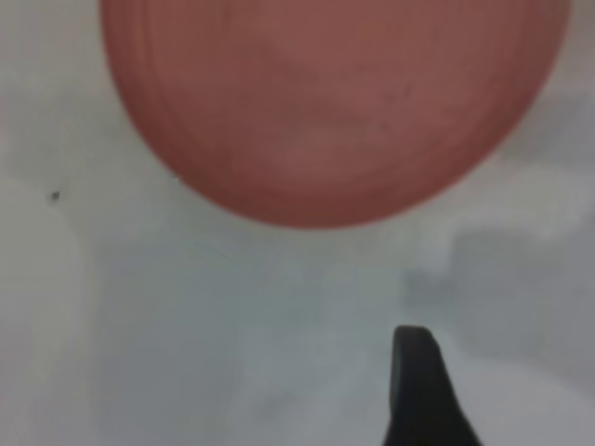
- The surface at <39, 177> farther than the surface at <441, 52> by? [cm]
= 6.9
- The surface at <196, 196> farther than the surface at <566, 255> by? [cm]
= 5.0
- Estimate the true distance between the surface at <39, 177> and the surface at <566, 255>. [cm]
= 26.8
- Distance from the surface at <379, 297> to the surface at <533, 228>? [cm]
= 7.2
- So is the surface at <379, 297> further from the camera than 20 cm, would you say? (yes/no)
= yes
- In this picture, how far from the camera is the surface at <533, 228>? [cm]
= 24.1
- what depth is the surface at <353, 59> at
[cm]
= 25.8
